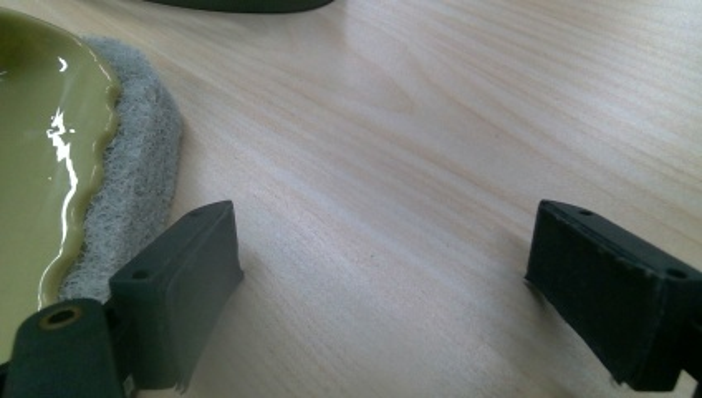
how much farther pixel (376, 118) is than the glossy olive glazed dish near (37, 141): 4.2 cm
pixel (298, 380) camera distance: 8.9 cm
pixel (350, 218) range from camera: 11.0 cm
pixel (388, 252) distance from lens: 10.5 cm
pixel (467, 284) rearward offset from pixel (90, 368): 5.3 cm
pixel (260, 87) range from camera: 13.7 cm
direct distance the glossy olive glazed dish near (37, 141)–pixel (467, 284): 11.7 cm
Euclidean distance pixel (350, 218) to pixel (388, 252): 1.6 cm
